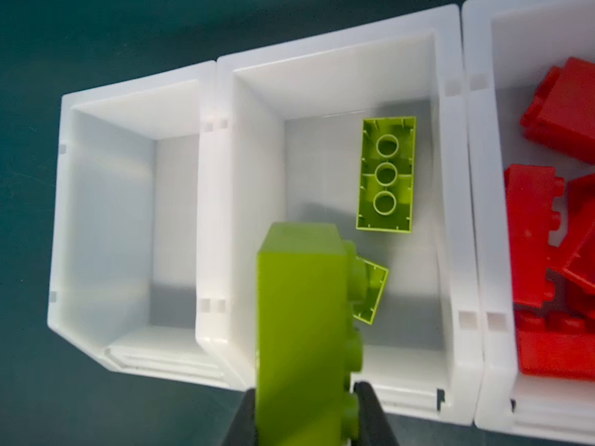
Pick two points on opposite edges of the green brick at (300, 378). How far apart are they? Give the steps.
Actual span ≈ 2.0 cm
Opposite edges: (256, 378), (349, 380)
Span in the image = √((349 - 256)² + (380 - 378)²) = 93 px
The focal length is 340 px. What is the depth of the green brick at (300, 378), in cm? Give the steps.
Depth = focal length · actual span / span in the image = 340 · 2.0 / 93 = 7.3 cm
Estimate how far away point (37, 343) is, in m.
0.33
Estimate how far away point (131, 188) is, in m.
0.26
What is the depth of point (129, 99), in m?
0.21
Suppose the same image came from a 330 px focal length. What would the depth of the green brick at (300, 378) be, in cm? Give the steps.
Depth = focal length · actual span / span in the image = 330 · 2.0 / 93 = 7.1 cm
